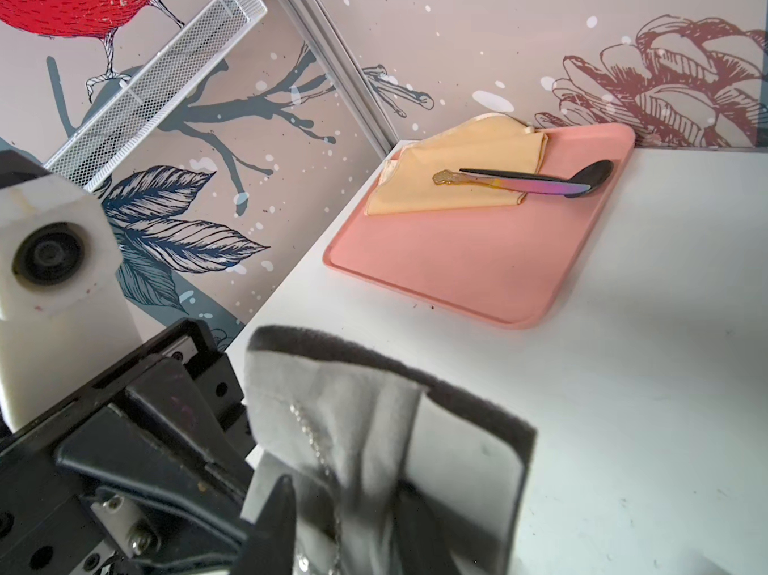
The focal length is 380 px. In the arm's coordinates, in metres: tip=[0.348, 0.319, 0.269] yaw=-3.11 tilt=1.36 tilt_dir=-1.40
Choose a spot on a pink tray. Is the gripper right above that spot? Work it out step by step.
Pink tray: pixel (486, 263)
Where the gripper would land: (343, 495)
Error right in the image: about 0.042 m
Error up in the image: about 0.308 m
Image right, in the arm's axes = (cos(yaw), sin(yaw)) = (cos(-3.11), sin(-3.11)) = (-1.000, -0.032)
Image up, in the arm's axes = (-sin(yaw), cos(yaw)) = (0.032, -1.000)
Move = error right * image right + error up * image up = 0.042 * (-1.000, -0.032) + 0.308 * (0.032, -1.000) = (-0.032, -0.309) m
Goal = tip + move = (0.348, 0.319) + (-0.032, -0.309) = (0.316, 0.010) m
Distance to move = sqrt((-0.032)^2 + (-0.309)^2) = 0.311 m
Lined up (within 0.02 m)? 0.311 >= 0.02, so no
